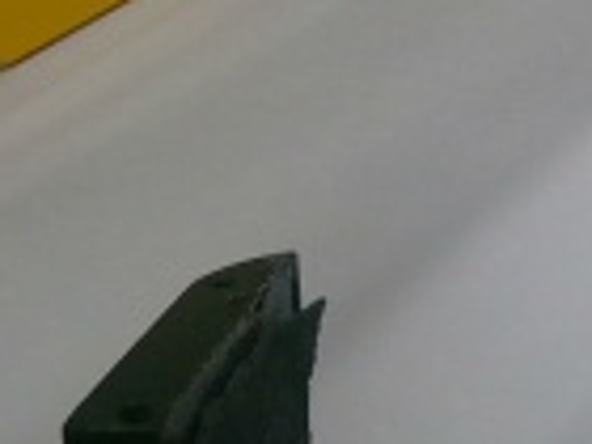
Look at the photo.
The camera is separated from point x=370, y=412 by 0.179 m.
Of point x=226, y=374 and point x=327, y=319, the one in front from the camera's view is point x=226, y=374.
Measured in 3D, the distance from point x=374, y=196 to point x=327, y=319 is 0.034 m.
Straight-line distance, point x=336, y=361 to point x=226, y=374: 0.108 m.
